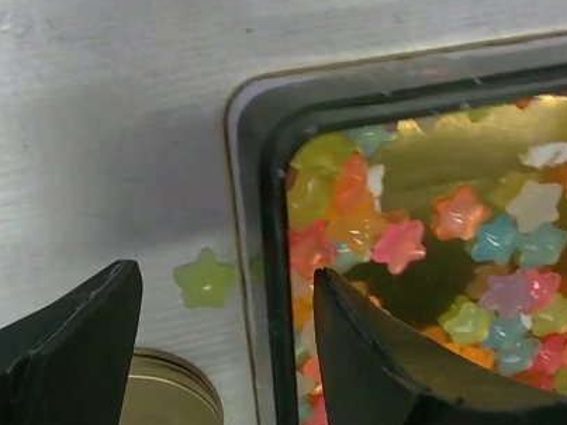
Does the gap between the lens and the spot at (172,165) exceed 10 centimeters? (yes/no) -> Yes.
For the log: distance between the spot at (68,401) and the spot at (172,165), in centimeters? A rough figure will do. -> Around 10 centimeters.
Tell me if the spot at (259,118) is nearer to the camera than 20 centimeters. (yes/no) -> Yes.
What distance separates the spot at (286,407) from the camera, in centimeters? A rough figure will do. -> Around 16 centimeters.
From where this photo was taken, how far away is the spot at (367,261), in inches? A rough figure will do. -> Around 8 inches.
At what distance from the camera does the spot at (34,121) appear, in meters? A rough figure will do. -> Around 0.16 meters.
